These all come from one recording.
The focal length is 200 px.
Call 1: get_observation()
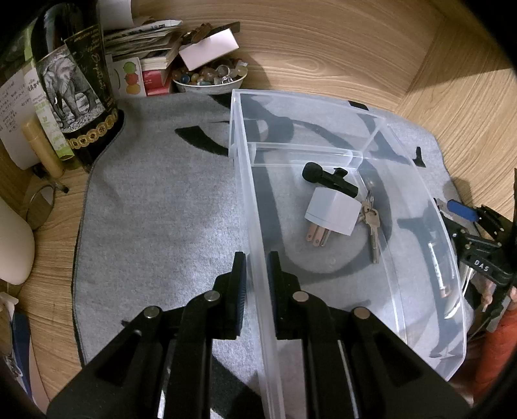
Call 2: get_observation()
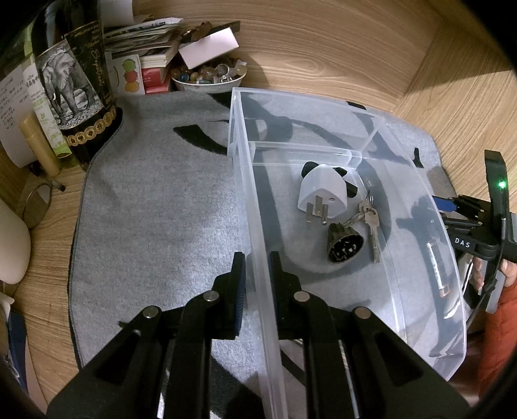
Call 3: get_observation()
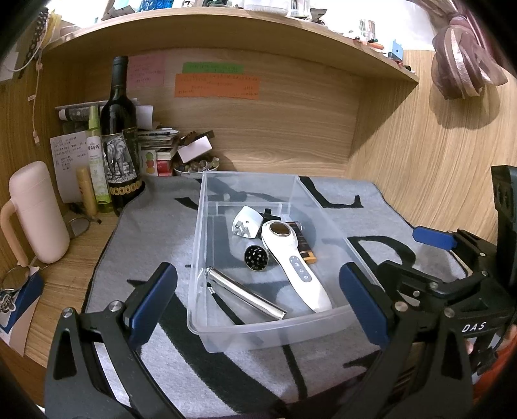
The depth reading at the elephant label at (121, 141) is 25 cm.
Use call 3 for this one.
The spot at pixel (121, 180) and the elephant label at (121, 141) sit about 7 cm from each other.
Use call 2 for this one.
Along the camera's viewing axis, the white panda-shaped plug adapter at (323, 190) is 15 cm out.
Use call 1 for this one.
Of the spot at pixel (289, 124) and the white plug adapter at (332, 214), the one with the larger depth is the spot at pixel (289, 124).
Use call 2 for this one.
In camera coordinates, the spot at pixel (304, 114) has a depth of 16 cm.
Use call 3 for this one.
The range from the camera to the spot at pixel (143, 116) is 30 cm.
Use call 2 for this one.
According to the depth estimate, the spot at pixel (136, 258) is 13 cm from the camera.
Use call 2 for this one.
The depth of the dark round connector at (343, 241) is 15 cm.
